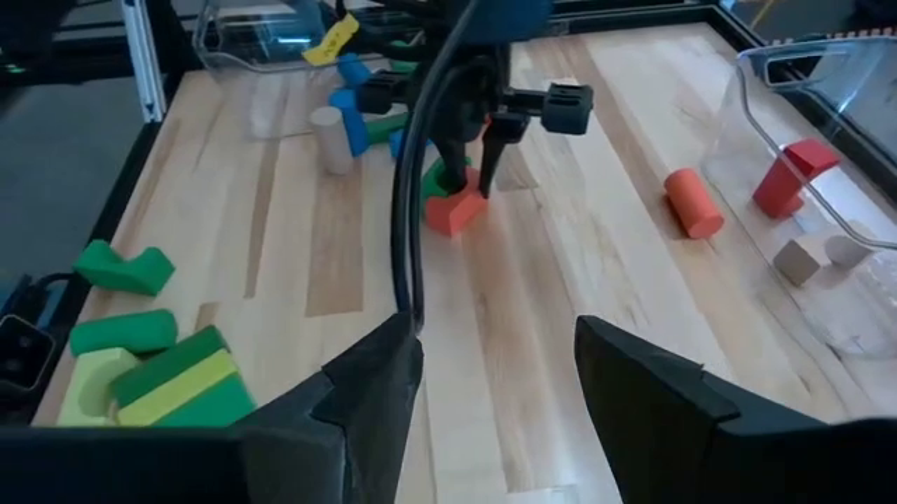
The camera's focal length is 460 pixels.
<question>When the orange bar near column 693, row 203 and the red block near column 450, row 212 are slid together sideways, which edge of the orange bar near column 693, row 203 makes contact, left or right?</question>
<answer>left</answer>
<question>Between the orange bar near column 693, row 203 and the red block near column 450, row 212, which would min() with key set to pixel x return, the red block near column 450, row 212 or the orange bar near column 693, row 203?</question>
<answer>the red block</answer>
